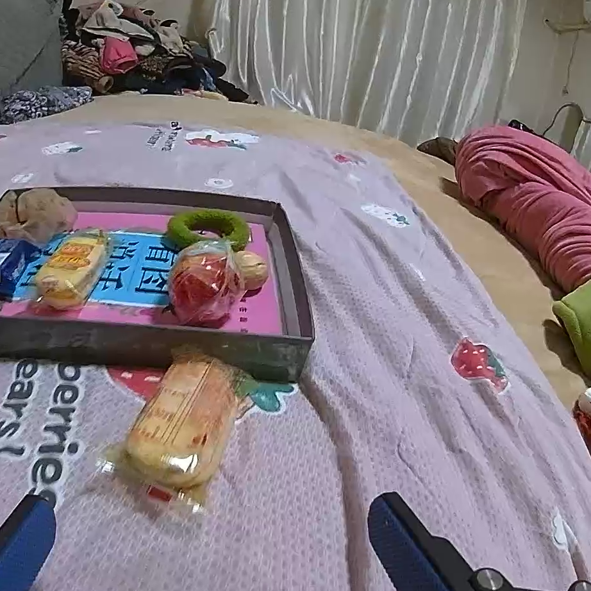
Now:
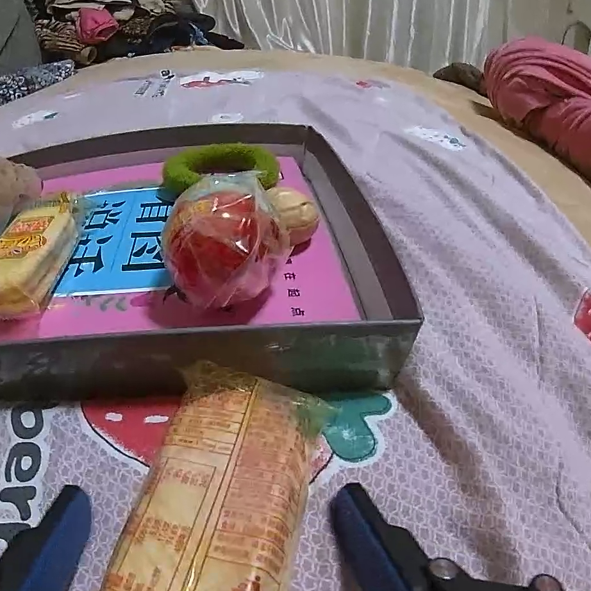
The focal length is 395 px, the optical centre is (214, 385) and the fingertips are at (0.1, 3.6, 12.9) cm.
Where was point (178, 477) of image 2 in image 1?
[170, 392]
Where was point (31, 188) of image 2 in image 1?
[69, 217]
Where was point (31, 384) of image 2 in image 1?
[73, 351]
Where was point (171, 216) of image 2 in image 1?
[176, 262]
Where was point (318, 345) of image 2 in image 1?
[252, 347]
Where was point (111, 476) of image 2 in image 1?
[124, 403]
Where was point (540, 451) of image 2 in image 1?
[387, 423]
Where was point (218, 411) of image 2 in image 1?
[192, 368]
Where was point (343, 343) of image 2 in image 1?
[265, 347]
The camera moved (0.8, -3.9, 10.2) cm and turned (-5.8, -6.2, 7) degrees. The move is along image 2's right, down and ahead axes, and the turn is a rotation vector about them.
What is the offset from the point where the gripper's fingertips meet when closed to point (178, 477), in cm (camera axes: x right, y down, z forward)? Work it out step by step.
In image 1: (170, 392)
Lens distortion: small
Without the rotation = (170, 392) rotated by (5.8, 6.2, -7) degrees = (212, 355)
Disparity in y = 355 - 477 = -122 px
Pixels from centre = 355 - 385 = -30 px
Depth = (focal length · move down - pixels from centre · move ahead) / disparity = (395 · (-3.9) - (-30) · 10.2) / (-122) = (-1540.5 - (-306)) / (-122) = -1234.5 / (-122) = 10.1 cm
Right of the camera = (x - centre x) · depth / focal length = (178 - 214) · 10.1 / 395 = -0.9 cm
Down from the camera = (y - centre y) · depth / focal length = (477 - 385) · 10.1 / 395 = 2.4 cm
From the fingertips = (right, down, depth) - fingertips = (-0.9, 2.4, 10.1) - (0.1, 3.6, 12.9) = (-1.0, -1.2, -2.8) cm
Between the fingers? no
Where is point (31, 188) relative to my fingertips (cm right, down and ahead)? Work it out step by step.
In image 1: (69, 217)
Lens distortion: too large to triangulate
Depth by eye ≈ 24.1 cm
Right of the camera ≈ -13.5 cm
Down from the camera ≈ -14.5 cm
From the fingertips = (right, down, depth) - fingertips = (-13.5, -14.5, 24.1) - (0.1, 3.6, 12.9) = (-13.6, -18.1, 11.2) cm
Between the fingers? no
